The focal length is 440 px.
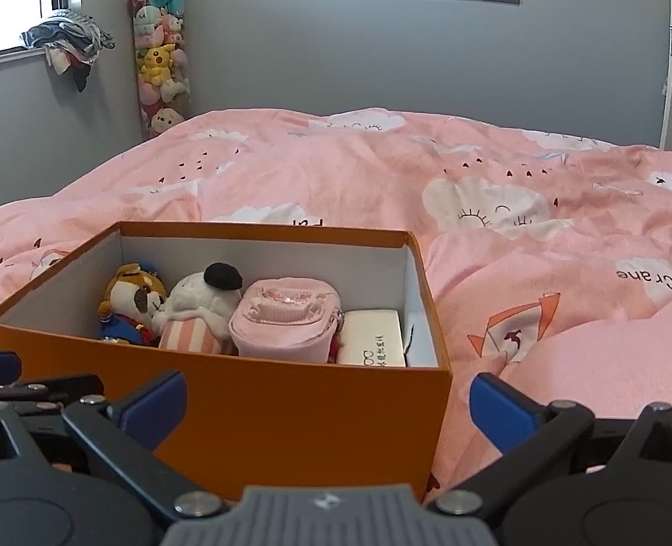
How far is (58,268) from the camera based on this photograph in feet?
1.029

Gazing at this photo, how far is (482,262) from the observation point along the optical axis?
0.438 m

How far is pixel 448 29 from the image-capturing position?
166.3 centimetres

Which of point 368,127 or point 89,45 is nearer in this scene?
point 368,127

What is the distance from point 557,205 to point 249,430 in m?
0.578

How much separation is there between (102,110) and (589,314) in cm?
206.4

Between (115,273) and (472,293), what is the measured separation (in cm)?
34.4

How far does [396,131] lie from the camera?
1.046 m

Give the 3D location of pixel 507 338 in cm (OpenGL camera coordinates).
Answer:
(13.8, -5.3, -33.7)

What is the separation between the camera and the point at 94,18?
5.148 feet

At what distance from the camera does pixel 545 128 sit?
1729 mm

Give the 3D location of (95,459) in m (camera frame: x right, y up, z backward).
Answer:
(-0.044, -0.034, -0.068)

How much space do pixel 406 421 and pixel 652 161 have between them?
3.396 feet

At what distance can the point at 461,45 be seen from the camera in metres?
1.681

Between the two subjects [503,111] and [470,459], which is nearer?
[470,459]

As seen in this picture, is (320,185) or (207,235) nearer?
(207,235)

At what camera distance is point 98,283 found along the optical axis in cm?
37.8
